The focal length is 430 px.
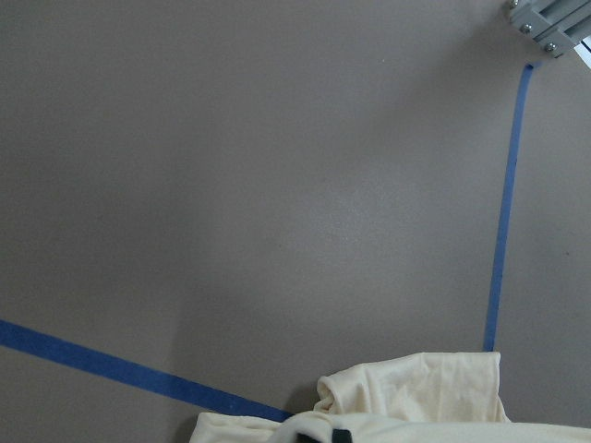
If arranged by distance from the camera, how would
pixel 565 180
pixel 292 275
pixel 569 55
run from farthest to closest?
1. pixel 569 55
2. pixel 565 180
3. pixel 292 275

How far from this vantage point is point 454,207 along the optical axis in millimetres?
319

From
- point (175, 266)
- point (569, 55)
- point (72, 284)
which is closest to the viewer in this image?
point (72, 284)

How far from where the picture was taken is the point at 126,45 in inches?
9.64

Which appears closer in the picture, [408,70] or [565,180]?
[408,70]

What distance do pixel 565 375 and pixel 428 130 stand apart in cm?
21.3

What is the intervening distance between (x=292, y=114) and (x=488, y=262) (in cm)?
18.1

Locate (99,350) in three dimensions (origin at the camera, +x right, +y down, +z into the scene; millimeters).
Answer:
(-94, 60, 205)

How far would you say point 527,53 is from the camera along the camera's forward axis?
1.310 feet

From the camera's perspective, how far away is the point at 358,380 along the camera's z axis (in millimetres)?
236

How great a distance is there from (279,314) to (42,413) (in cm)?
12.1

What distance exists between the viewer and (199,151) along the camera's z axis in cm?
24.8

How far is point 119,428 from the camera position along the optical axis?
0.200m

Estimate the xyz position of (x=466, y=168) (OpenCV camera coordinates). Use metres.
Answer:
(0.132, -0.043, 0.333)

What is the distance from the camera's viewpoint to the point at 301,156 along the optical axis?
0.275 meters

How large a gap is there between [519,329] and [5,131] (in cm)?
34.8

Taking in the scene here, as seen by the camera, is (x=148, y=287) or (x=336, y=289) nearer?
(x=148, y=287)

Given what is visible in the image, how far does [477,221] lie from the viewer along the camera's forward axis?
0.325 metres

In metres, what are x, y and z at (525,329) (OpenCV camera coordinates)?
(0.171, 0.078, 0.319)

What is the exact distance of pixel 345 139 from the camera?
29.3cm

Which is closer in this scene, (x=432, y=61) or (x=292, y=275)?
(x=292, y=275)

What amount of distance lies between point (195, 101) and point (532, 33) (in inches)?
12.83

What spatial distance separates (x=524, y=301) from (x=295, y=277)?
0.190 meters
